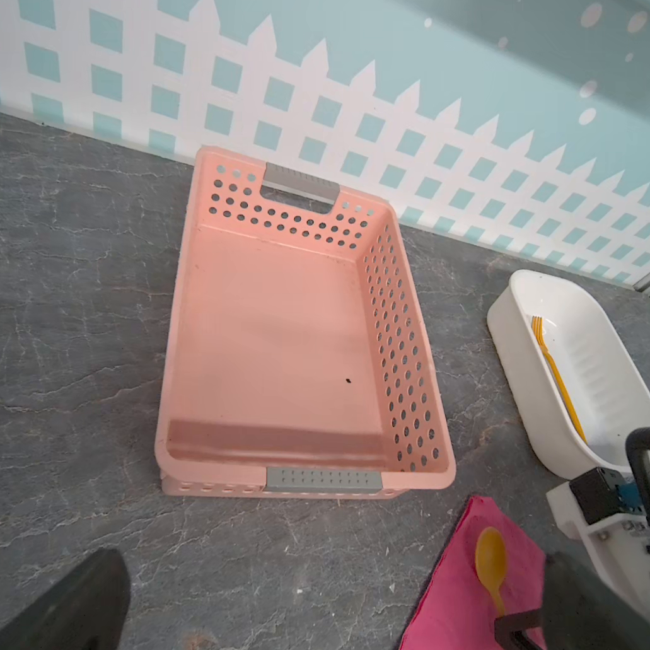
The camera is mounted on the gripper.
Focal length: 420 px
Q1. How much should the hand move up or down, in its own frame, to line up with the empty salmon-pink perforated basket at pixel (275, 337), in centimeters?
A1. down: 9.9

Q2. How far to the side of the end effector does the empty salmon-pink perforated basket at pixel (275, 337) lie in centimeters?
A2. left: 4.9

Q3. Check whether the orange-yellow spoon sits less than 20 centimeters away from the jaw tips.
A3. no

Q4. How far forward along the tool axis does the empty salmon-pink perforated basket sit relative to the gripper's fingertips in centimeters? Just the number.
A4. 30.8

